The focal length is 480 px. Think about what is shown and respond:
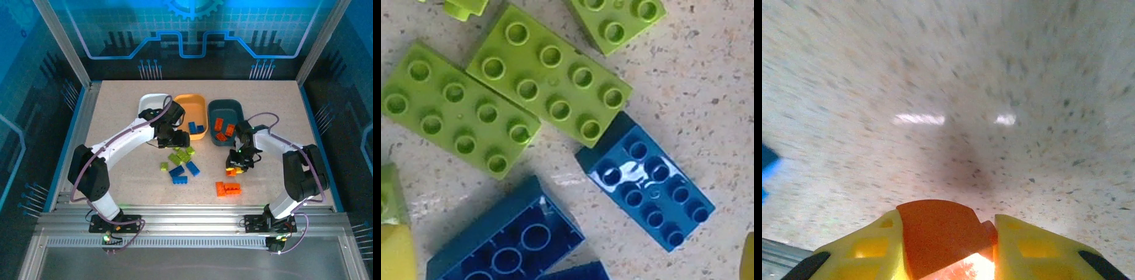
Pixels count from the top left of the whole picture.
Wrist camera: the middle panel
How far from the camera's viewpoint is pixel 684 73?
226mm

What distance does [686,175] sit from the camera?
0.22m

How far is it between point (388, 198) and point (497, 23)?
0.266 ft

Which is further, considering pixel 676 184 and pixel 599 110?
pixel 676 184

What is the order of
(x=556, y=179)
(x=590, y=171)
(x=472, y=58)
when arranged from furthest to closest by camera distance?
(x=556, y=179)
(x=590, y=171)
(x=472, y=58)

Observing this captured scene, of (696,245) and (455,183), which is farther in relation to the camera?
(696,245)

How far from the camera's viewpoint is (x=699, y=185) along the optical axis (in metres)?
0.25

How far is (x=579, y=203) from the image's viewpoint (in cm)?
23.8

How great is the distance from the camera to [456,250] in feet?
0.70

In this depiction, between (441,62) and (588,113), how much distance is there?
6.3 centimetres

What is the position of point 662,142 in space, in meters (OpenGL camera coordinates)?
(0.046, -0.001, -0.236)

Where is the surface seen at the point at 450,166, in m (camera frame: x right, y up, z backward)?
(-0.052, -0.011, -0.215)

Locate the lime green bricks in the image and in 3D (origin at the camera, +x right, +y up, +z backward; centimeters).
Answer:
(547,73), at (-0.8, 2.7, -19.0)

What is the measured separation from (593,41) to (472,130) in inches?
2.44

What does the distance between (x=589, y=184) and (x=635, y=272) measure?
0.06 metres

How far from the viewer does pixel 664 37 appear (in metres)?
0.22

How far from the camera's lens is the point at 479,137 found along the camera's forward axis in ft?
0.66

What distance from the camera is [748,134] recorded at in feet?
0.81
